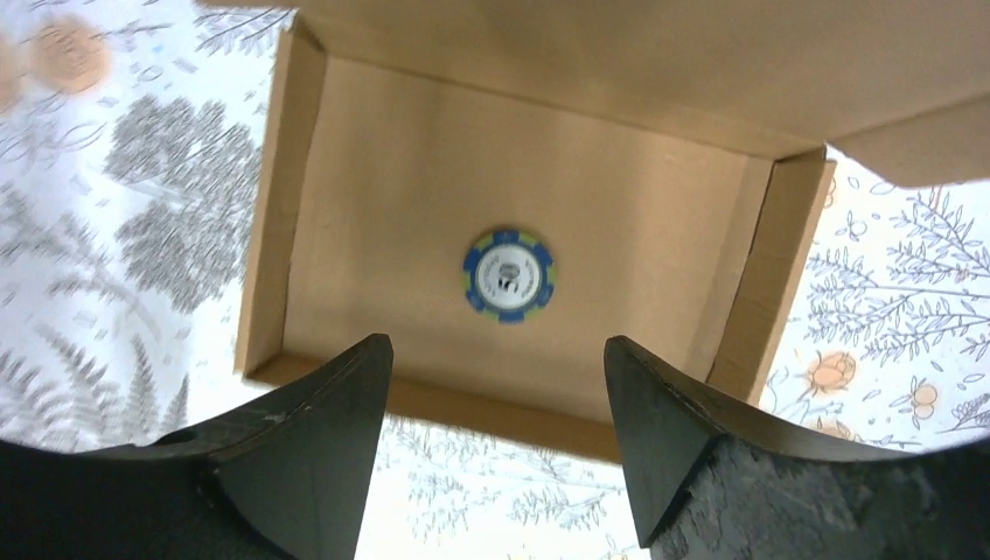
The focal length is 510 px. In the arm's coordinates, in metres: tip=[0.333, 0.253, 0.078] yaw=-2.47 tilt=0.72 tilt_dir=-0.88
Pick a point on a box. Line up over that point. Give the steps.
Box: pixel (616, 127)
Where the gripper would land: (501, 304)
Error right in the picture ≈ 0.048 m
Error up in the picture ≈ 0.074 m
Picture right, in the arm's axes = (cos(yaw), sin(yaw)) = (cos(-2.47), sin(-2.47)) = (-0.783, -0.622)
Picture up, in the arm's axes = (-sin(yaw), cos(yaw)) = (0.622, -0.783)
Move = error right × picture right + error up × picture up = 0.048 × (-0.783, -0.622) + 0.074 × (0.622, -0.783) = (0.008, -0.088) m
New position = tip + move = (0.333, 0.253) + (0.008, -0.088) = (0.341, 0.165) m
Length of the move = √(0.008² + (-0.088)²) = 0.088 m
Lined up already (within 0.02 m)? 0.088 ≥ 0.02, so no
